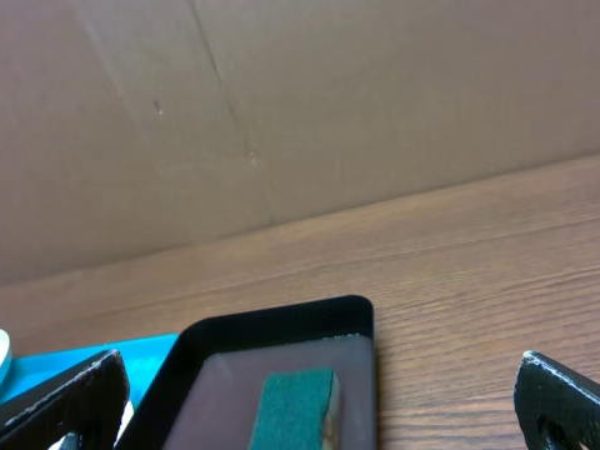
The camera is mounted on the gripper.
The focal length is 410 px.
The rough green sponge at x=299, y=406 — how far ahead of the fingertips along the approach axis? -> about 131 millimeters
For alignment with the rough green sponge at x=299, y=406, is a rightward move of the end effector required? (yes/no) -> no
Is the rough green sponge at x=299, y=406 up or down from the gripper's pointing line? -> down
